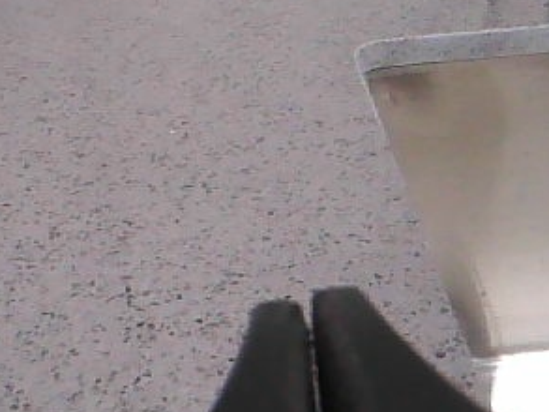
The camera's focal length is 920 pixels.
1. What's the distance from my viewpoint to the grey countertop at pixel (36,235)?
32.2 cm
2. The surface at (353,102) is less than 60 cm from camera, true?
yes
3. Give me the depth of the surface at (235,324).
27.2 cm
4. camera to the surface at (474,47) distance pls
45.8 cm
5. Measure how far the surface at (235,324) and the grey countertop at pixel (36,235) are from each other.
9.1 cm
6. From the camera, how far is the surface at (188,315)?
27.7 cm
